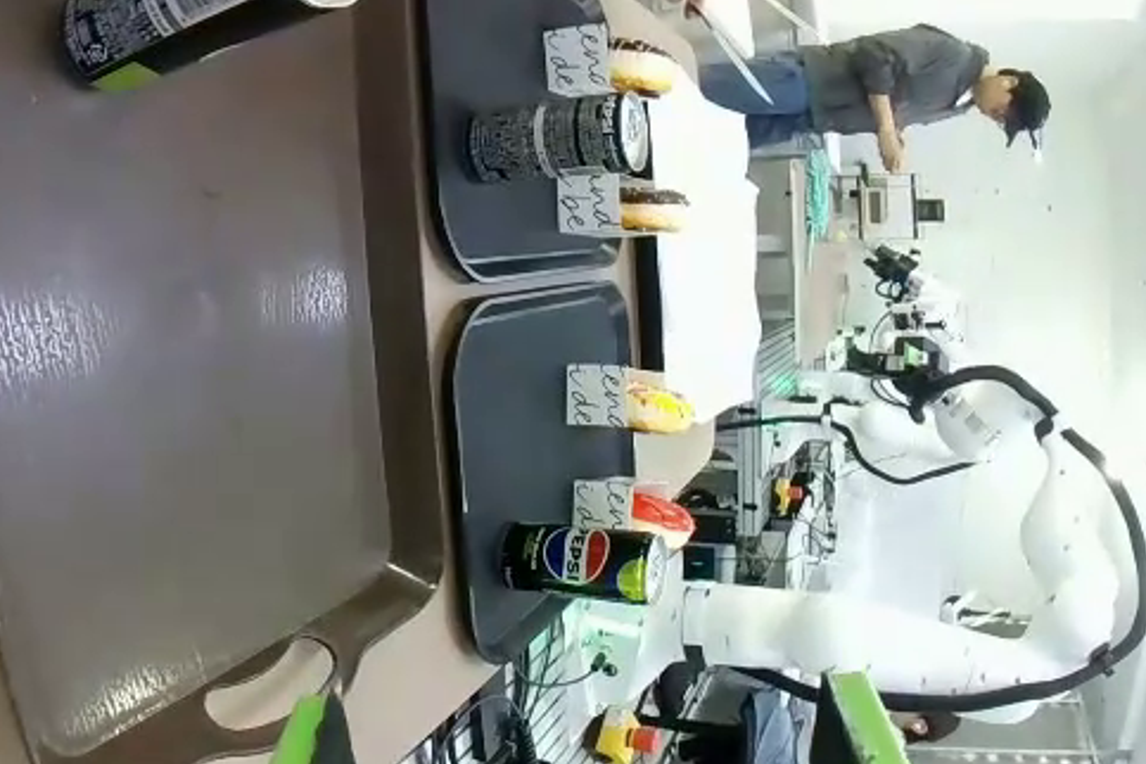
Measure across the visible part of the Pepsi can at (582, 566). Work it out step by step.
Physical size ≈ 4.9 cm
Opposite edges: (580, 596), (586, 530)
Size in pixels = √((586 − 580)² + (596 − 530)²) = 66 px
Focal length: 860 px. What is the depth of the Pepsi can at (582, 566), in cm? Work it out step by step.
Depth = focal length × physical size / size in pixels = 860 × 4.9 / 66 = 63.8 cm
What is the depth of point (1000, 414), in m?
1.11
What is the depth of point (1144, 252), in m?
3.29
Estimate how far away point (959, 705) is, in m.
0.96
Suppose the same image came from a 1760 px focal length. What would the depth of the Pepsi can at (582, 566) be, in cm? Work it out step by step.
Depth = focal length × physical size / size in pixels = 1760 × 4.9 / 66 = 130.7 cm
